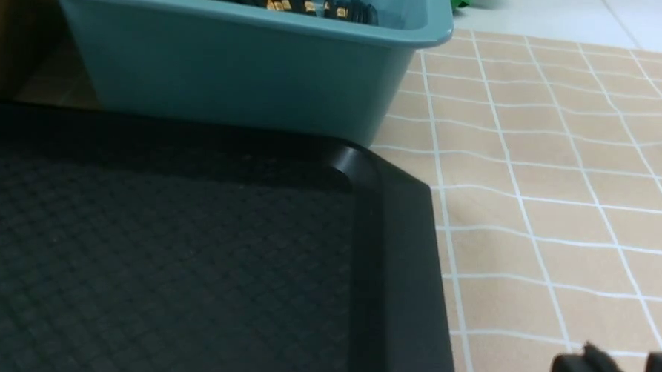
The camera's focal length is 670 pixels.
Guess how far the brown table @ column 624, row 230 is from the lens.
Approximately 362 millimeters
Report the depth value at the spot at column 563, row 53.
Approximately 566 millimeters
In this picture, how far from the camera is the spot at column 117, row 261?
Approximately 310 millimeters
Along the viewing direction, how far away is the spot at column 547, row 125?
Approximately 457 millimeters
